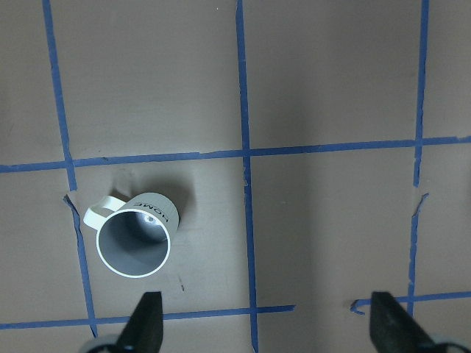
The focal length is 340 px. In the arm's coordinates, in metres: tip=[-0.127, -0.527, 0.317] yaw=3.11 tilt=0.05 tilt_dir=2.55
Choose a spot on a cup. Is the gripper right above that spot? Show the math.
Cup: pixel (133, 237)
Spot straight below the gripper: (239, 187)
Offset right in the image ~ -0.148 m
Offset up in the image ~ -0.064 m
Image right, in the arm's axes = (cos(yaw), sin(yaw)) = (cos(3.11), sin(3.11)) = (-1.000, 0.032)
Image up, in the arm's axes = (-sin(yaw), cos(yaw)) = (-0.032, -1.000)
Move = offset right * image right + offset up * image up = -0.148 * (-1.000, 0.032) + (-0.064) * (-0.032, -1.000) = (0.150, 0.059) m
Target = tip + move = (-0.127, -0.527) + (0.150, 0.059) = (0.023, -0.468) m
Distance to move = sqrt(0.150**2 + 0.059**2) = 0.161 m
Lined up (within 0.02 m)? 0.161 >= 0.02, so no
